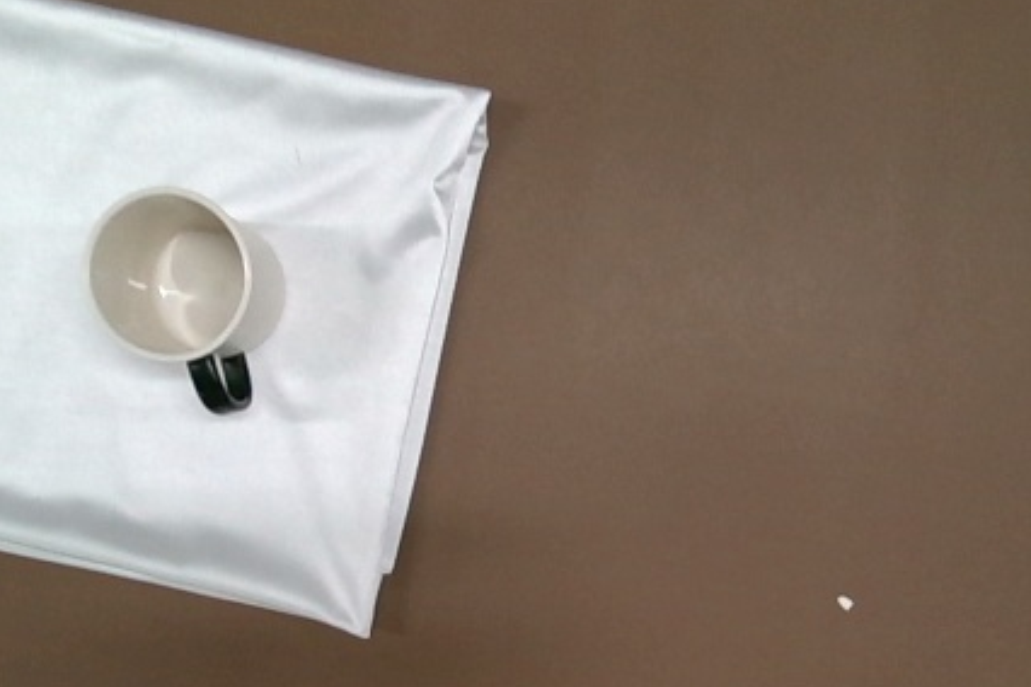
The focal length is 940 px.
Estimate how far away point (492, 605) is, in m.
0.612
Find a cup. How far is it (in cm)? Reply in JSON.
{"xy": [182, 279], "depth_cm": 59.7}
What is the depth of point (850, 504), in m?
0.602
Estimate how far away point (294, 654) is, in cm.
61.7
